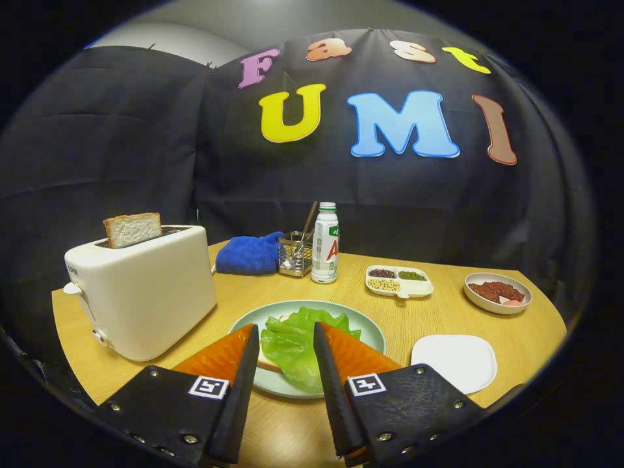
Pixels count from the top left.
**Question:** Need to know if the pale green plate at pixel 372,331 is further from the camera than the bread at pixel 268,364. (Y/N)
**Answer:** Y

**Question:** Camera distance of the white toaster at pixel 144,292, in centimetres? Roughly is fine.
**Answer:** 18 cm or so.

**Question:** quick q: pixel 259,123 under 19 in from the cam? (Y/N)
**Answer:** N

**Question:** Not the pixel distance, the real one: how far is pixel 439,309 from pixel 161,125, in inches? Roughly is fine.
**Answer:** approx 53 in

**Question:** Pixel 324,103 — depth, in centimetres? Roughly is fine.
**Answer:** Pixel 324,103 sits about 65 cm away.

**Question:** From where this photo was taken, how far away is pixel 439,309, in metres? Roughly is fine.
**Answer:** Looks like 0.35 m.

